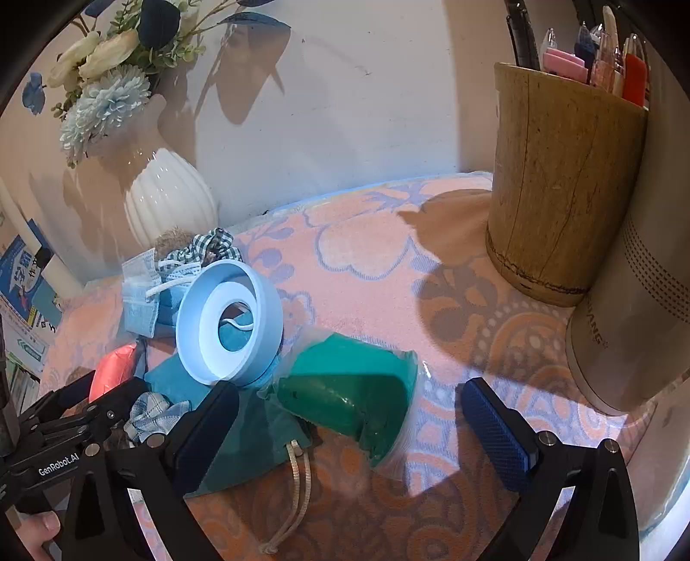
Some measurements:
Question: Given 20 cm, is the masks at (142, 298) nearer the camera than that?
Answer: yes

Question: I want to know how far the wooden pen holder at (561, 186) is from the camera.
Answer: 7.6 cm

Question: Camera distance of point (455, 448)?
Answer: 9.3 cm

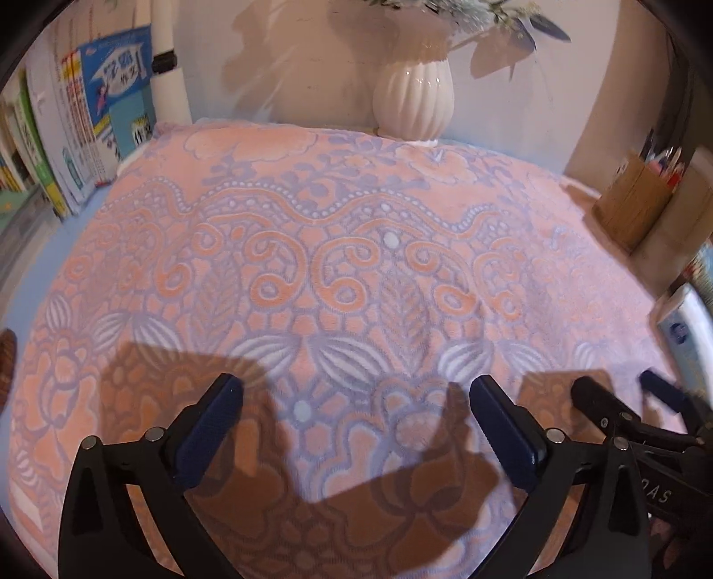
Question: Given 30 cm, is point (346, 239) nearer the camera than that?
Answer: yes

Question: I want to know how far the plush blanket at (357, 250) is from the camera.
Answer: 16.1 cm

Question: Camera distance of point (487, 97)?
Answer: 27.1 cm

